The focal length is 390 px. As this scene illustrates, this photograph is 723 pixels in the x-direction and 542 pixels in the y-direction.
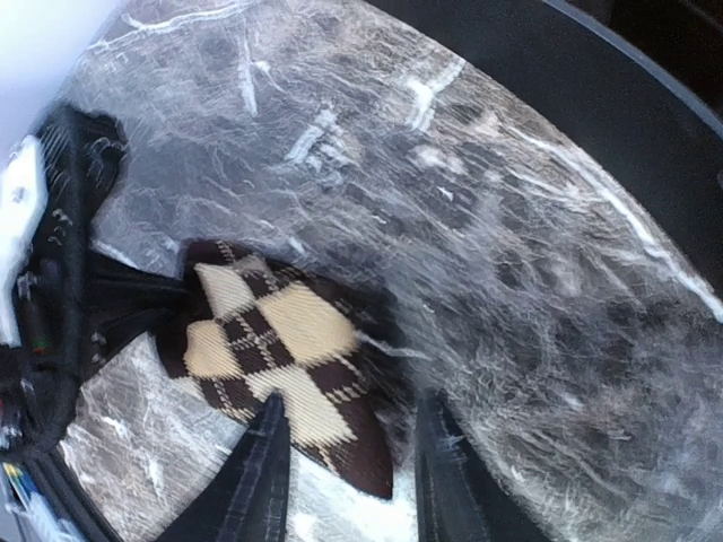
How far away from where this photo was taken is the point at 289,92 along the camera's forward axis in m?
0.227

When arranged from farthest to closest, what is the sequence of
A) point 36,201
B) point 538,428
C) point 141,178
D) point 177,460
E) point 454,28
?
point 141,178 > point 177,460 > point 454,28 > point 538,428 > point 36,201

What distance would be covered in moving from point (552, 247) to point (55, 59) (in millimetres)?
588

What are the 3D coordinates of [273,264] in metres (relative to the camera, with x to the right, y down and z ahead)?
(-0.040, -0.004, 0.199)

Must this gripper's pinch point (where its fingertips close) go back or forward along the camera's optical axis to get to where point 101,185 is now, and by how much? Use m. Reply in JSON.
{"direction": "forward", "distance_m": 0.023}

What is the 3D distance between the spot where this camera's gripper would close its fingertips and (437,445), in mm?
27

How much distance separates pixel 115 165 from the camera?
0.104 metres

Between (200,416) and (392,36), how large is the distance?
258 millimetres

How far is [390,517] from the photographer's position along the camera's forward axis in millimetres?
159

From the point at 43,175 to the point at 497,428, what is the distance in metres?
0.197

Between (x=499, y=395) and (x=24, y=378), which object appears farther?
(x=499, y=395)

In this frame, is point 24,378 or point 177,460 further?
point 177,460

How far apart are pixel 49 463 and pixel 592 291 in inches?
16.92

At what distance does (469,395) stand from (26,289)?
193mm

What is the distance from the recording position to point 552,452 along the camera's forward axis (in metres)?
0.143

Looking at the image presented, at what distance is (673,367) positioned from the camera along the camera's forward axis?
0.426 ft

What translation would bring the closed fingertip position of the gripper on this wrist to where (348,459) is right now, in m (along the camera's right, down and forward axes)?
(-0.002, 0.047, 0.066)

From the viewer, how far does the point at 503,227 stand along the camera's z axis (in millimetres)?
170

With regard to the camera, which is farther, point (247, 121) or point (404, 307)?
point (247, 121)

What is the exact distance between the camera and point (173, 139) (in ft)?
0.841

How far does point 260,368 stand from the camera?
0.168m

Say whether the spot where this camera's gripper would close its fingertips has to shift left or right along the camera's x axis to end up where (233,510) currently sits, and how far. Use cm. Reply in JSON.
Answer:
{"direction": "left", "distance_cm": 1.7}

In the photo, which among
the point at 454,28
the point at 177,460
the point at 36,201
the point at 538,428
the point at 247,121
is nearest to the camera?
the point at 36,201

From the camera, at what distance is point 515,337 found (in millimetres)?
159

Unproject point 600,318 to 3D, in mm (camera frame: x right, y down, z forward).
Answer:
(111, 21, 147)

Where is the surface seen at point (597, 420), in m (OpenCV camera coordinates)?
(0.109, 0.066, 0.139)

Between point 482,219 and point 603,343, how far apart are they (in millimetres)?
81
